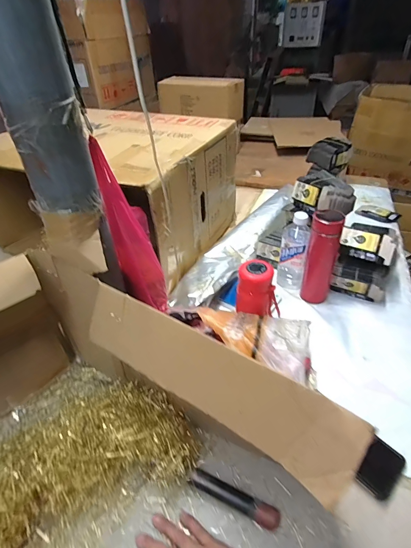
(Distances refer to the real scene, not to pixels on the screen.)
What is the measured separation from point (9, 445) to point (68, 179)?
39.5 cm

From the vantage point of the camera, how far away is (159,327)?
392 mm

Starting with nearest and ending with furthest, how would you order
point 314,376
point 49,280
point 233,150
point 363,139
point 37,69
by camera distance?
point 37,69, point 49,280, point 314,376, point 233,150, point 363,139

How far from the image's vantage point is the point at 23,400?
0.588 m

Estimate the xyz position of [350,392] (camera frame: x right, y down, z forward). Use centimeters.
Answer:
(25.9, 21.2, 56.6)

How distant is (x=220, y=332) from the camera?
0.550 metres

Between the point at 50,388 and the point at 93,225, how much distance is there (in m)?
0.354

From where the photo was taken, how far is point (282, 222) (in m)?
0.979

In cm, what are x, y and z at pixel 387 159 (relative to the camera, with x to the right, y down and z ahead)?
(105.1, -65.8, 182.3)

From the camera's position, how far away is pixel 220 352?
355 millimetres

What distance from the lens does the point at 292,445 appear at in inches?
12.33

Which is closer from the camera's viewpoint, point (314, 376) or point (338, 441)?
point (338, 441)

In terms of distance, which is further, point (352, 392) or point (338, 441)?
point (352, 392)

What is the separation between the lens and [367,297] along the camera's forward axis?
76.0 centimetres

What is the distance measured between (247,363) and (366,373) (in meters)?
0.389

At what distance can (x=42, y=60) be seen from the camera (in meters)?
0.342

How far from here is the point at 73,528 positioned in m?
0.434

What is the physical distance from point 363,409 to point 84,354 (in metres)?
0.527

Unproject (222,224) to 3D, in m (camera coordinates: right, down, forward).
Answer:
(0.052, -0.154, 0.989)

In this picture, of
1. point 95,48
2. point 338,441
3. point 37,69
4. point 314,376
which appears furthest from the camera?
point 95,48

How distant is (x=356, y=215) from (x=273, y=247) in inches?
17.95

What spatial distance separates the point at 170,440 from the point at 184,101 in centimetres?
133.1

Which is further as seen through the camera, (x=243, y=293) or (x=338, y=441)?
(x=243, y=293)
